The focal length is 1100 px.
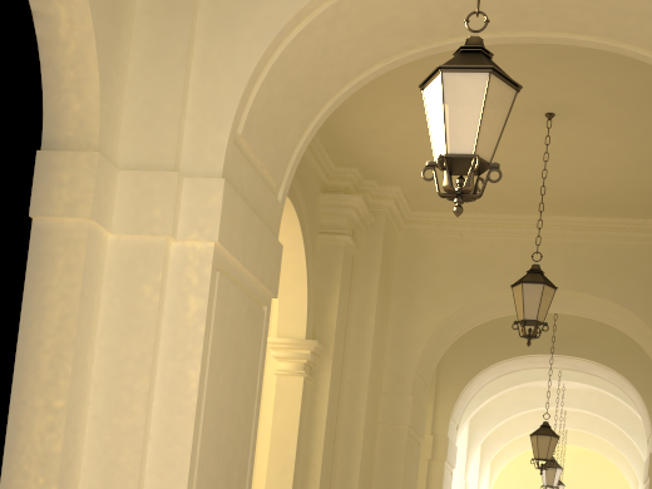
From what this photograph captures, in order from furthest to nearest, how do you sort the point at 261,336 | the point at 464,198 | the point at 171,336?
the point at 261,336
the point at 171,336
the point at 464,198

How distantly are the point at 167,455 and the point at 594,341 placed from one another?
1379cm

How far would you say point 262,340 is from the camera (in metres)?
8.53

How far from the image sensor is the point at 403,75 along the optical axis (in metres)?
11.9

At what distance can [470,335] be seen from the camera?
20091mm

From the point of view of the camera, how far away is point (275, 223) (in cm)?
875

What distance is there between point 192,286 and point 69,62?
5.18 ft

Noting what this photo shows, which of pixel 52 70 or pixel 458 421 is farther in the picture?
pixel 458 421

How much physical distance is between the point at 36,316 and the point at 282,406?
680 cm

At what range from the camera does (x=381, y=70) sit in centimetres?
900

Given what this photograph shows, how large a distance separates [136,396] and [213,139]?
1.79m

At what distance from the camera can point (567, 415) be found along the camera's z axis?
31851 mm

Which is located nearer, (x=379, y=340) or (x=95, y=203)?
(x=95, y=203)

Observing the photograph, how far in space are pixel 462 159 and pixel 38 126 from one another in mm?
3186

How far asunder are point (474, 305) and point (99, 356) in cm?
935

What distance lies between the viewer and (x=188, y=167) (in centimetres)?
762

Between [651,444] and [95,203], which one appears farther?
[651,444]

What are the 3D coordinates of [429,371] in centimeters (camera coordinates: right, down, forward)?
(156, 189, 1657)

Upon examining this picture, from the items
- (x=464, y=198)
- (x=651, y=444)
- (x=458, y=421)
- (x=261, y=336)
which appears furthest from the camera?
(x=458, y=421)

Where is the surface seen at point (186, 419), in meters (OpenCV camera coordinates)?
(-0.91, 1.12, 7.11)

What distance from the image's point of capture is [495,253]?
621 inches

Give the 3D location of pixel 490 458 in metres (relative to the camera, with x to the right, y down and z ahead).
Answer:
(4.89, 6.22, 31.97)

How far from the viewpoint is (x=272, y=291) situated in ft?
28.3
